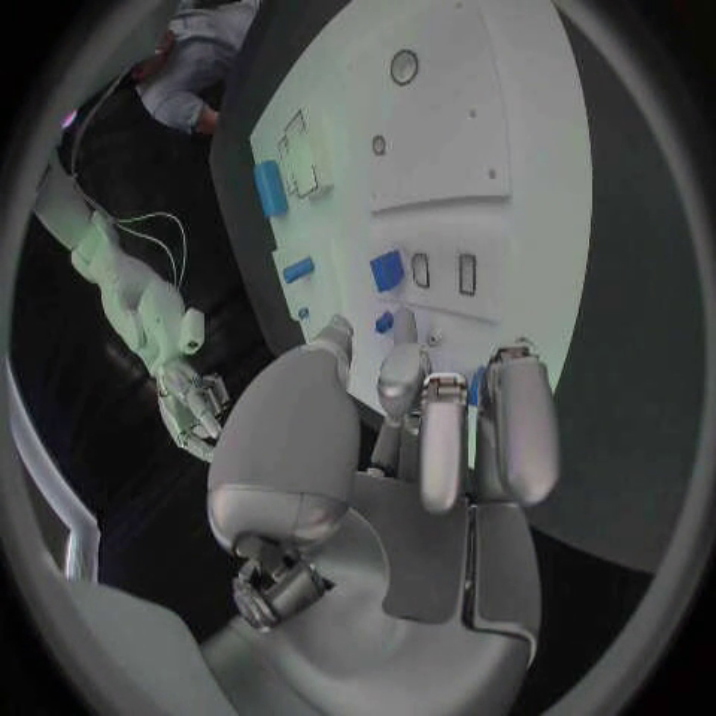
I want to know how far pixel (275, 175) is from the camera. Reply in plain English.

Along the camera's viewing axis, pixel (275, 175) is 19.3cm out.

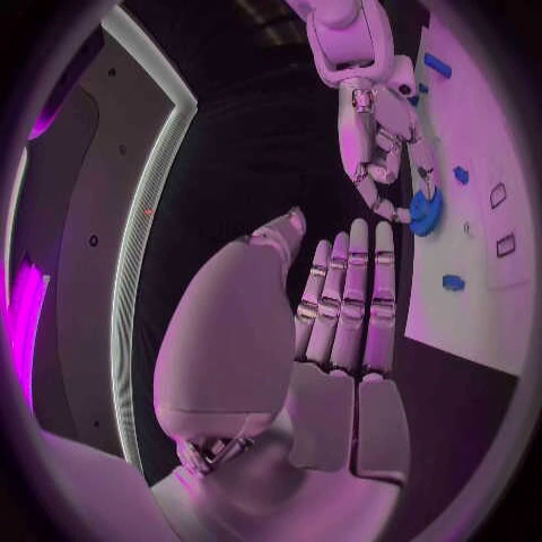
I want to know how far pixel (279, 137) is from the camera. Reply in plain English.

Along the camera's viewing axis, pixel (279, 137) is 66.7cm out.

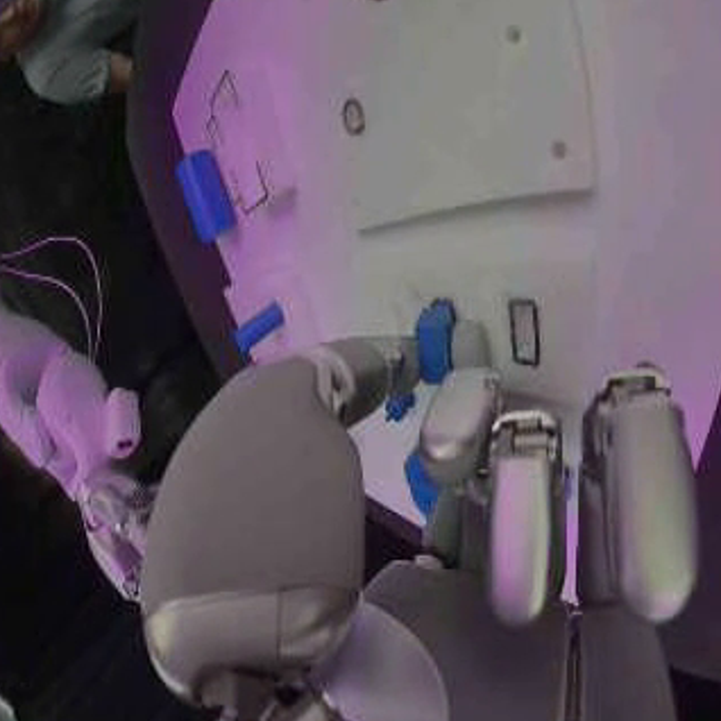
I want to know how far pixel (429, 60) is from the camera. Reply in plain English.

Along the camera's viewing axis, pixel (429, 60) is 8.8cm out.

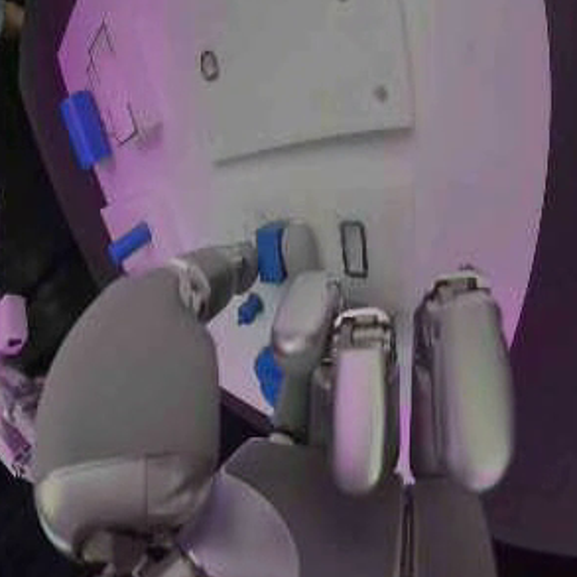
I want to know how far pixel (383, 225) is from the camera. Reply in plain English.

Along the camera's viewing axis, pixel (383, 225) is 11.5cm out.

